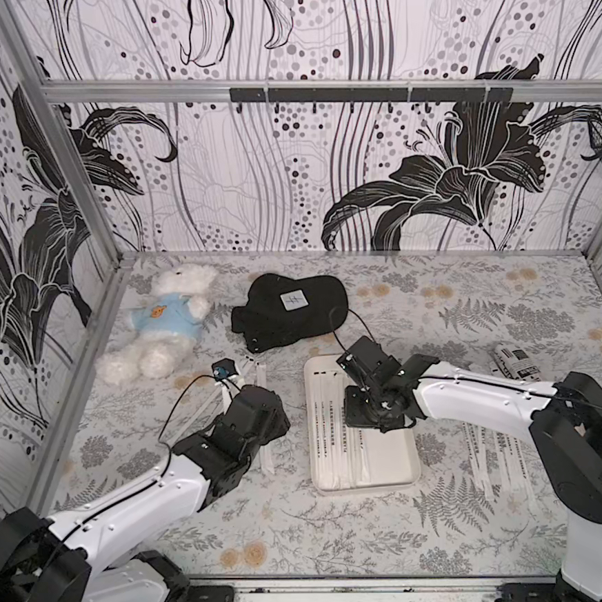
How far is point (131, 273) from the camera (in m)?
1.213
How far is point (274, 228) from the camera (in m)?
1.224
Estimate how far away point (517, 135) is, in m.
1.048
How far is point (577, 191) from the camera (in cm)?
115.1
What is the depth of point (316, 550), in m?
0.816
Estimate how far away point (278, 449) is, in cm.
92.4
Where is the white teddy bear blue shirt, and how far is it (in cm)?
(163, 338), 100.2 cm
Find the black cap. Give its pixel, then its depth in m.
(278, 310), 1.087 m
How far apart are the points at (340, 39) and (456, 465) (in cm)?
78.5
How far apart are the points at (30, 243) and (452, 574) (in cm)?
93.6
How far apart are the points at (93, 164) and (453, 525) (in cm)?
100.0
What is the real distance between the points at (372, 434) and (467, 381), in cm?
36.6
